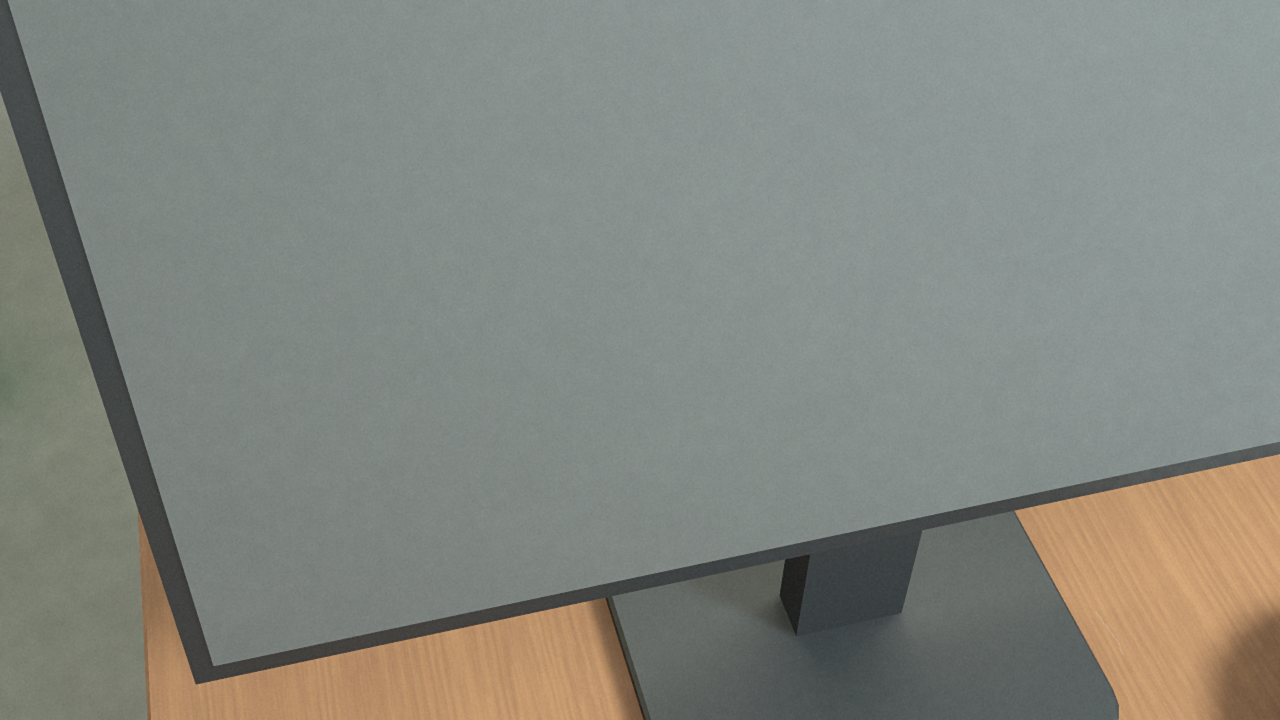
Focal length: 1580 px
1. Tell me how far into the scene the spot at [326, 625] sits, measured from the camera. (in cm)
64.0 cm.
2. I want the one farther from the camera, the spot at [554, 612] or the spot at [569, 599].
The spot at [554, 612].
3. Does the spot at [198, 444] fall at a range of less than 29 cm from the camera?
No.
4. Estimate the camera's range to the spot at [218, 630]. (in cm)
62.3 cm.
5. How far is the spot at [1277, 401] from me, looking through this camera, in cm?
71.2 cm.
